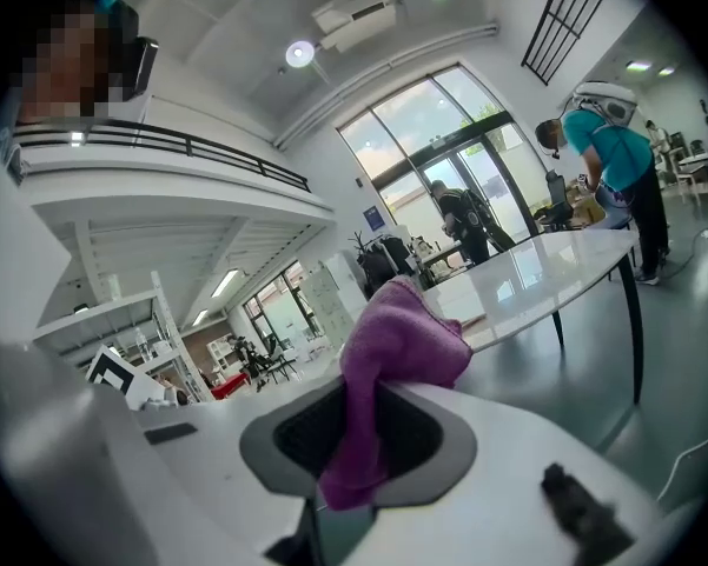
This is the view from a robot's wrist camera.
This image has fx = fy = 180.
how far is it the spot at pixel <273, 238> to the spot at pixel <430, 139>
Answer in meters. Answer in JSON.

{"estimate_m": 3.93}

Tell me how far into the scene the spot at pixel <354, 233> sits, measured from the camera. Answer in meters. Answer in JSON.

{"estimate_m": 3.68}

What's the depth to the spot at pixel <364, 273> in meters? Answer in JSON.

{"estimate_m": 3.67}

depth of the spot at pixel <273, 238> relative to the spot at pixel <227, 393>, how much more
Answer in meters. Answer in JSON.

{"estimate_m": 1.11}

